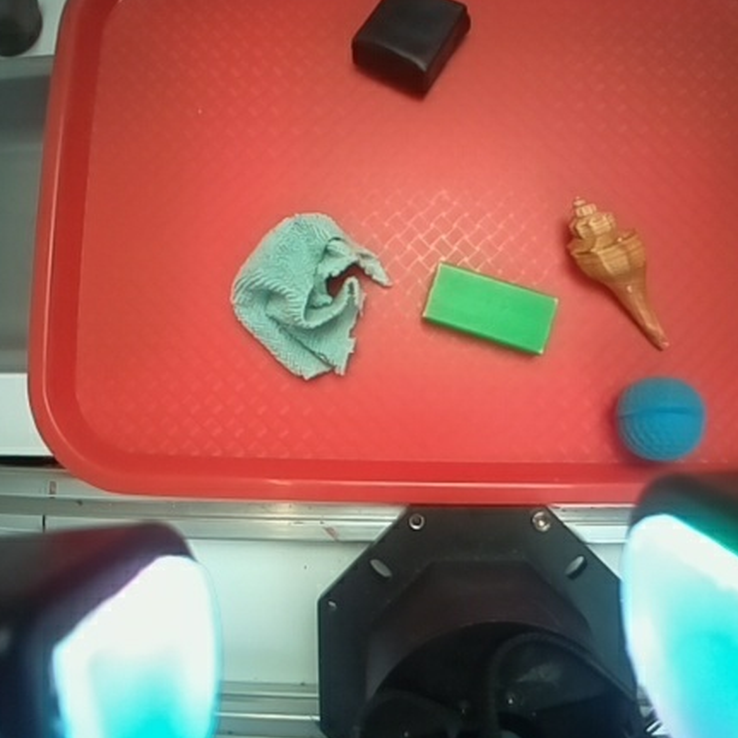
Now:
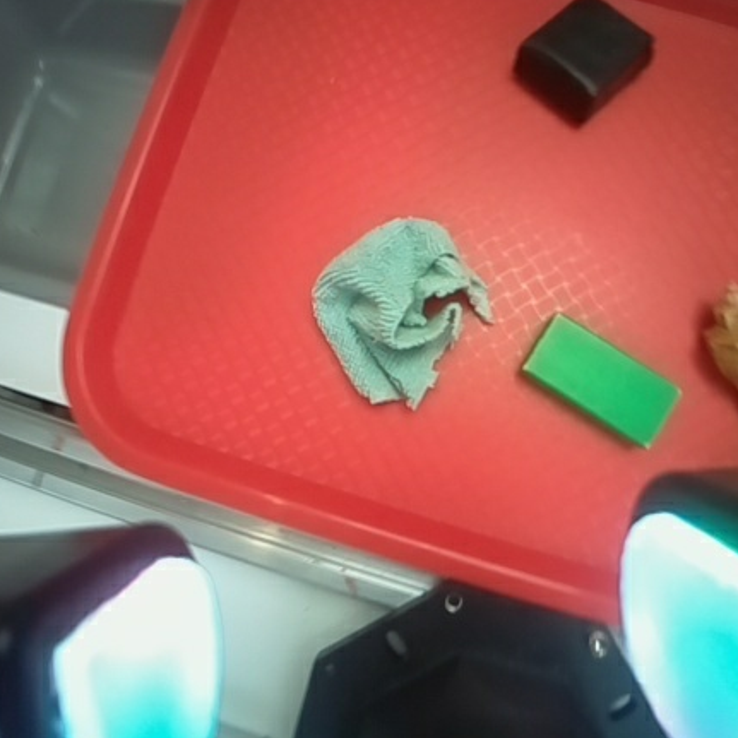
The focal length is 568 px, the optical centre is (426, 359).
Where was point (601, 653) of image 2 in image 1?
[546, 527]
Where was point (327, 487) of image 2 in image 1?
[290, 458]
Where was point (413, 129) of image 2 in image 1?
[281, 135]
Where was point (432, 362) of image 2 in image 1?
[347, 331]
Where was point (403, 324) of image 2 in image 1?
[312, 306]
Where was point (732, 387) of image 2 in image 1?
[600, 285]
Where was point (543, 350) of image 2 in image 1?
[435, 296]
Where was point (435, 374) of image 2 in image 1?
[353, 340]
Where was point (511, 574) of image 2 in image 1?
[458, 486]
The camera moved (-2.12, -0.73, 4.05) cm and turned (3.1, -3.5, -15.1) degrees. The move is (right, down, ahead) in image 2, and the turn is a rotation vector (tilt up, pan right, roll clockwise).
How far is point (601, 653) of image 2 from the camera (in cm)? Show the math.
Same point in image 1: (546, 527)
Lens distortion: too large to triangulate
Depth by eye: about 22.0 cm
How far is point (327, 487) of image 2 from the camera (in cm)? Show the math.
Same point in image 1: (290, 458)
Lens distortion: small
Corrected for the turn = (290, 458) rotated by (-3.1, 3.5, 15.1) degrees = (300, 454)
Shift in y = 454 - 487 = -33 px
Pixels from centre = 454 - 359 = 95 px
Depth = (focal length * move down - pixels from centre * move ahead) / shift = (568 * (-0.73) - 95 * 4.05) / (-33) = (-414.64 - 384.75) / (-33) = -799.39 / (-33) = 24.2 cm
